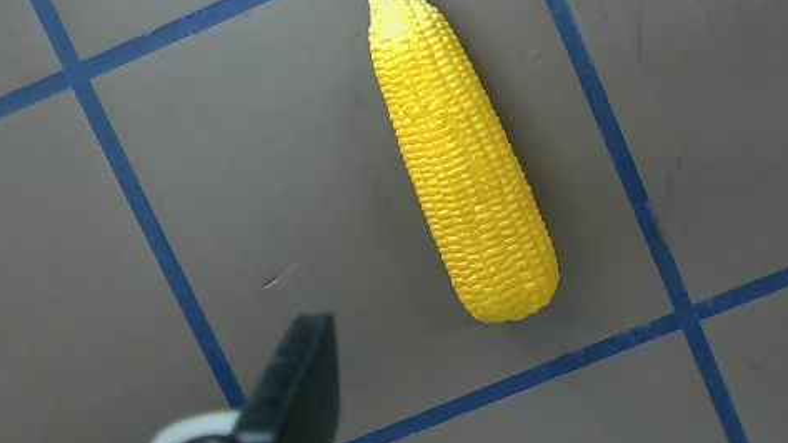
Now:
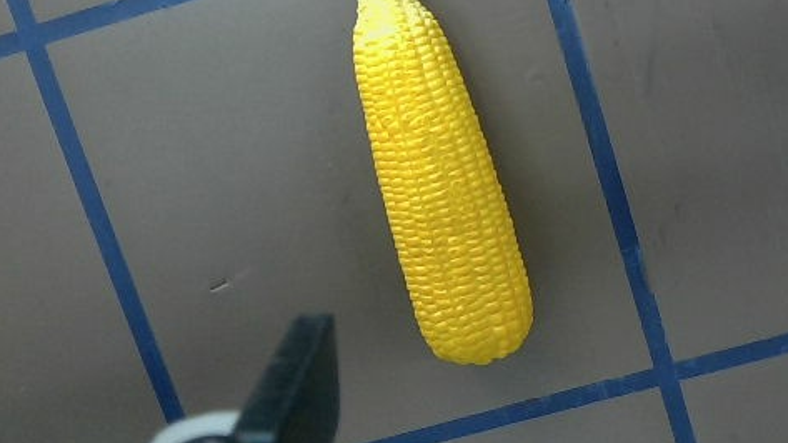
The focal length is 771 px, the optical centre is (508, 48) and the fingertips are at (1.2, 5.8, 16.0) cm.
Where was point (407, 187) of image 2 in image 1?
[432, 165]
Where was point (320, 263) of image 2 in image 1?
[361, 250]
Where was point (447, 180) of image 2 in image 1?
[468, 154]
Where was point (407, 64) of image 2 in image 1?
[420, 54]
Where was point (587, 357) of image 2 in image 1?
[613, 307]
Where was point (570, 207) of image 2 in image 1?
[581, 170]
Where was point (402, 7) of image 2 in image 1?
[410, 5]
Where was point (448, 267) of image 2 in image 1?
[478, 233]
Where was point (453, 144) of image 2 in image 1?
[470, 121]
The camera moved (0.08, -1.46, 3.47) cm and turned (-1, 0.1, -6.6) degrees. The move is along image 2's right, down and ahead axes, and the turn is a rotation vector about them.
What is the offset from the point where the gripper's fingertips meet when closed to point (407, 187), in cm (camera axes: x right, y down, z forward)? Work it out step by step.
Match in image 1: (432, 165)
Lens distortion: small
Without the rotation = (432, 165) rotated by (1, -0.1, 6.6) degrees = (419, 142)
Shift in y = 142 - 187 = -45 px
Pixels from centre = 142 - 48 = 94 px
Depth = (focal length * move down - pixels from centre * move ahead) / shift = (771 * (-1.46) - 94 * 3.47) / (-45) = (-1125.66 - 326.18) / (-45) = -1451.84 / (-45) = 32.3 cm
Right of the camera = (x - centre x) * depth / focal length = (407 - 508) * 32.3 / 771 = -4.2 cm
Down from the camera = (y - centre y) * depth / focal length = (187 - 48) * 32.3 / 771 = 5.8 cm
Offset = (right, down, depth) - fingertips = (-4.2, 5.8, 32.3) - (1.2, 5.8, 16.0) = (-5.4, 0.0, 16.3) cm
Between the fingers? no
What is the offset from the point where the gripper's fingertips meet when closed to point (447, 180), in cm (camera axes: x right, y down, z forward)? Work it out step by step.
Match in image 1: (468, 154)
Lens distortion: small
Without the rotation = (468, 154) rotated by (1, -0.1, 6.6) degrees = (456, 135)
Shift in y = 135 - 180 = -45 px
Pixels from centre = 135 - 48 = 87 px
Depth = (focal length * move down - pixels from centre * move ahead) / shift = (771 * (-1.46) - 87 * 3.47) / (-45) = (-1125.66 - 301.89) / (-45) = -1427.55 / (-45) = 31.7 cm
Right of the camera = (x - centre x) * depth / focal length = (447 - 508) * 31.7 / 771 = -2.5 cm
Down from the camera = (y - centre y) * depth / focal length = (180 - 48) * 31.7 / 771 = 5.4 cm
Offset = (right, down, depth) - fingertips = (-2.5, 5.4, 31.7) - (1.2, 5.8, 16.0) = (-3.7, -0.4, 15.7) cm
Between the fingers? no
